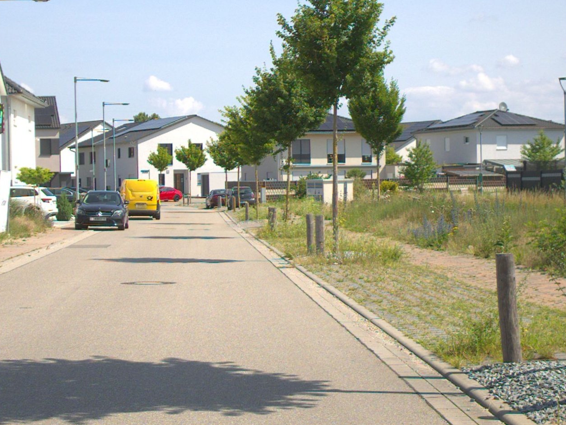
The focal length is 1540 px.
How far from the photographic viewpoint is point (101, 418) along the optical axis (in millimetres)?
9660

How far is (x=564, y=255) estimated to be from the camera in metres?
24.1

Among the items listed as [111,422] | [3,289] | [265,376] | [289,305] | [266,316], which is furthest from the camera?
[3,289]

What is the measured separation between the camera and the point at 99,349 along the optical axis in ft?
44.9

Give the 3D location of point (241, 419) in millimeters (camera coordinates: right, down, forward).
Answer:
(-259, 1284, 9659)

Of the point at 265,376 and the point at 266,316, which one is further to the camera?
the point at 266,316

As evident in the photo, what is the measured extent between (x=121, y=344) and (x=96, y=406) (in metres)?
3.88

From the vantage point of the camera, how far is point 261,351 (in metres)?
13.5

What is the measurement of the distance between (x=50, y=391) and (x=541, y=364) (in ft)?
12.6

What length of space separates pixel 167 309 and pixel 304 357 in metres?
5.38

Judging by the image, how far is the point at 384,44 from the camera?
30.4m

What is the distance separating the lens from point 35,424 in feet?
30.8

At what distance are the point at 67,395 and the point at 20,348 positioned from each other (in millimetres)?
3096

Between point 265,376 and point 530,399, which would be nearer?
point 530,399

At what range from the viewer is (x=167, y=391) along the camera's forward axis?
35.8ft

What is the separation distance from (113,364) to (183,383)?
132 centimetres

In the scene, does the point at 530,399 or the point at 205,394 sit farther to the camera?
the point at 205,394

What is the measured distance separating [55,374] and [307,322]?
5.20 m

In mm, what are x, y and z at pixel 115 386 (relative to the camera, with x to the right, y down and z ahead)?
(-1219, 1255, 11200)

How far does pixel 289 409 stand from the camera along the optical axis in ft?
33.0

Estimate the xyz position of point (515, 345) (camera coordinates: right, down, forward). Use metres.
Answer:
(1.92, 1.09, 12.82)

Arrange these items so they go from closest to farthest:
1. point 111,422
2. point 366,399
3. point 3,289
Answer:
point 111,422, point 366,399, point 3,289

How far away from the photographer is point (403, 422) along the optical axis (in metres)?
9.56
